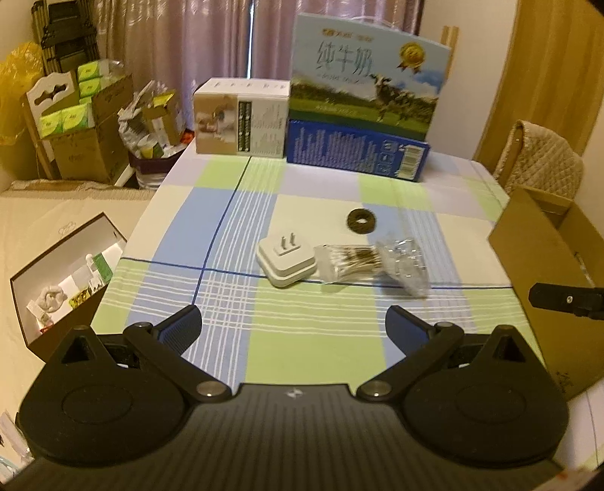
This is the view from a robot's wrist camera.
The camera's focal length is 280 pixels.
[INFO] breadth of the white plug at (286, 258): 6.5 centimeters
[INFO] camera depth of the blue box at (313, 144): 51.0 centimeters
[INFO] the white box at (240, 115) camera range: 48.2 centimeters
